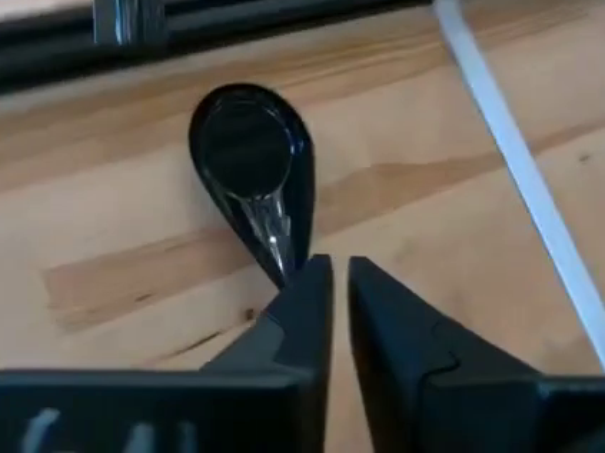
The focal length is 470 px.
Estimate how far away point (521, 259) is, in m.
0.234
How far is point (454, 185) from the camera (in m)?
0.235
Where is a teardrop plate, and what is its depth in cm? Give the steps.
Position in the image: (249, 165)
Edges: (211, 91), (310, 239)
Size in the image = sqrt((310 - 211)^2 + (239 - 91)^2) = 178 px
Physical size ≈ 7.8 cm
Depth = focal length * physical size / size in the image = 470 * 7.8 / 178 = 20.6 cm
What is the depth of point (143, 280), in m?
0.189
